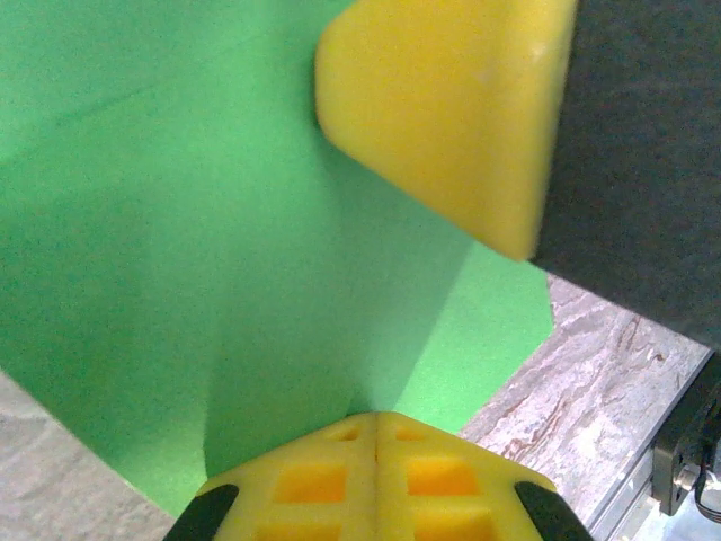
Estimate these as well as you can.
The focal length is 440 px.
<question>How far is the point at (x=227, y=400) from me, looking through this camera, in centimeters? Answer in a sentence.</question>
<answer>The point at (x=227, y=400) lies at roughly 7.1 centimeters from the camera.</answer>
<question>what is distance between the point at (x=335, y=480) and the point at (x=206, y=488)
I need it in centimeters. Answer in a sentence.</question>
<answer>Measured in 3D, the distance from the point at (x=335, y=480) to the point at (x=206, y=488) is 2.0 centimeters.</answer>
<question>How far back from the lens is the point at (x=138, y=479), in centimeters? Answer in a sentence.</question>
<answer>The camera is separated from the point at (x=138, y=479) by 6.7 centimeters.</answer>
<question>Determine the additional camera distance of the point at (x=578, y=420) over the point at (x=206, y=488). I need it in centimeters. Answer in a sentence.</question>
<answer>The depth of the point at (x=578, y=420) minus the depth of the point at (x=206, y=488) comes out to 9.7 centimeters.</answer>
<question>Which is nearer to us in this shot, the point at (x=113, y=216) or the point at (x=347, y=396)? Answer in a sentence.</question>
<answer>Of the point at (x=113, y=216) and the point at (x=347, y=396), the shallower in depth is the point at (x=113, y=216).</answer>
